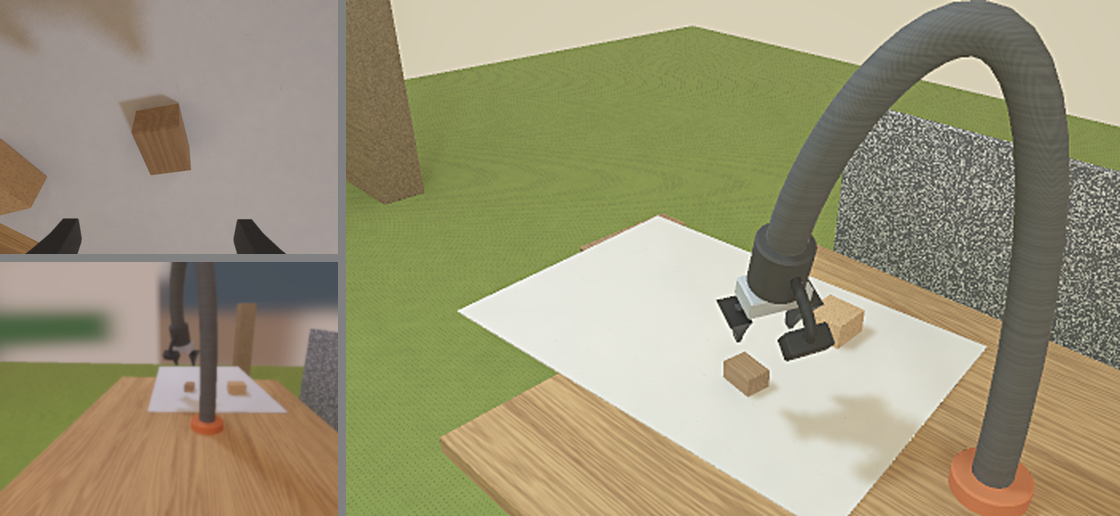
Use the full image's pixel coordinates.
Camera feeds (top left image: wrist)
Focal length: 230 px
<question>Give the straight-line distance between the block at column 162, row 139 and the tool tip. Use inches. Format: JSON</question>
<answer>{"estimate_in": 3.2}</answer>
